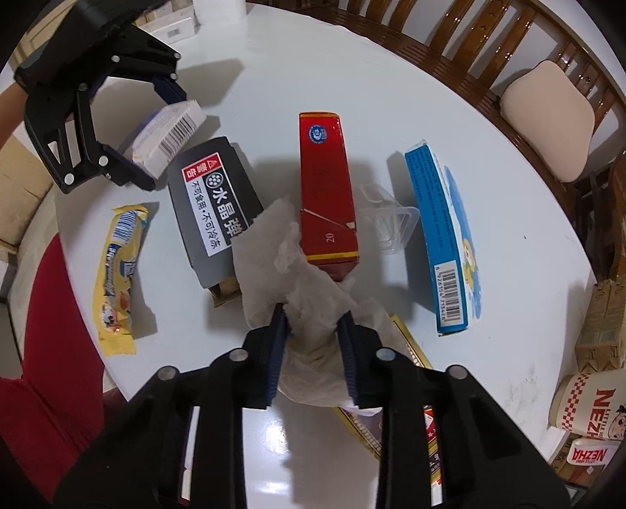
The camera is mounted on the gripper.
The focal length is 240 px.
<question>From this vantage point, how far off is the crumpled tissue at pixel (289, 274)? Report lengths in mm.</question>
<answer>101 millimeters</answer>
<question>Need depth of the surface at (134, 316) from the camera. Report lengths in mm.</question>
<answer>135 millimeters</answer>
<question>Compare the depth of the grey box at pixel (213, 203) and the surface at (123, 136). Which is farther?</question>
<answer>the surface at (123, 136)</answer>
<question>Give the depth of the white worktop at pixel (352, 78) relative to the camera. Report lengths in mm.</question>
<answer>212 millimeters</answer>
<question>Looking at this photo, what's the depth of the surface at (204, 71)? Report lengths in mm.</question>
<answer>208 millimeters</answer>
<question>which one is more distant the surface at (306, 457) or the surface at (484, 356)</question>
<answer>the surface at (484, 356)</answer>
